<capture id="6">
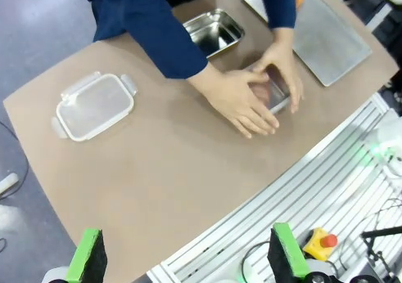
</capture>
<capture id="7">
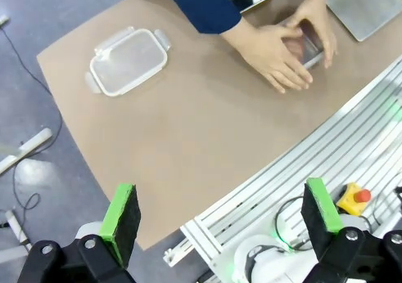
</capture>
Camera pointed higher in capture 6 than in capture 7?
Yes.
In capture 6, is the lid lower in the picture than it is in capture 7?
Yes.
